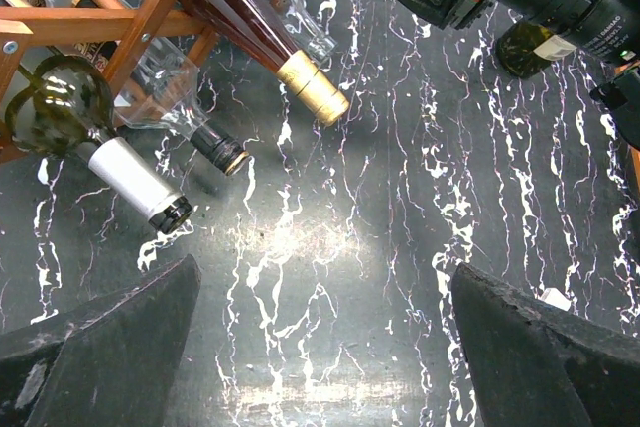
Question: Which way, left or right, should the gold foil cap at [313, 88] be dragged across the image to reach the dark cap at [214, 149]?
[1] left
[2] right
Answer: [1] left

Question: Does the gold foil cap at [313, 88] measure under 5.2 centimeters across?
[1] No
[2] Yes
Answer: [2] Yes

